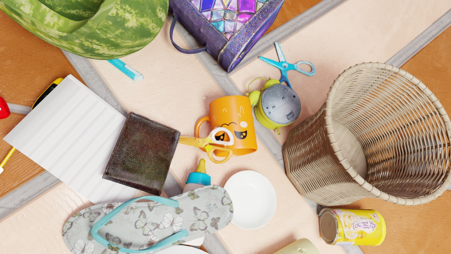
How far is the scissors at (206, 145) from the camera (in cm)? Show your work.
Edge pixels: (180, 136), (225, 161)
True size across the line of sight ≈ 9.1 cm
Size in pixels = √((225 - 180)² + (161 - 136)²) = 51 px
Focal length ≈ 320 px
Depth = focal length · true size / size in pixels = 320 · 9.1 / 51 = 57.1 cm
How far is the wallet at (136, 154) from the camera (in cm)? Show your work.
Edge pixels: (154, 121), (130, 187)
True size across the line of sight ≈ 11.9 cm
Size in pixels = √((154 - 130)² + (187 - 121)²) = 70 px
Depth = focal length · true size / size in pixels = 320 · 11.9 / 70 = 54.4 cm
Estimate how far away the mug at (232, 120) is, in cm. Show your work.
Edge pixels: (194, 127), (254, 127)
True size across the line of sight ≈ 11.1 cm
Size in pixels = 254 - 194 = 60 px
Depth = focal length · true size / size in pixels = 320 · 11.1 / 60 = 59.2 cm
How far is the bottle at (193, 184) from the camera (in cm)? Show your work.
Edge pixels: (200, 159), (190, 245)
True size across the line of sight ≈ 15.0 cm
Size in pixels = √((200 - 190)² + (245 - 159)²) = 87 px
Depth = focal length · true size / size in pixels = 320 · 15.0 / 87 = 55.2 cm
